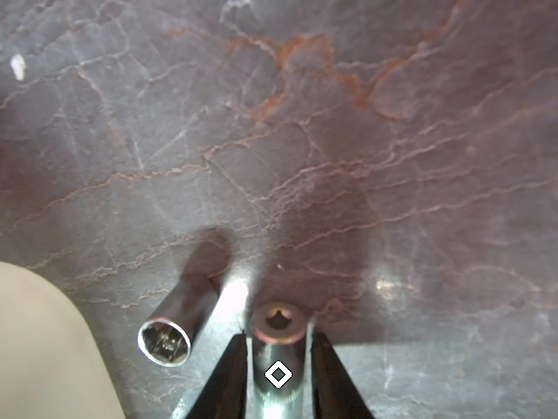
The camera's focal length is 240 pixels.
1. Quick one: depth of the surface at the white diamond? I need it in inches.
3.2 inches
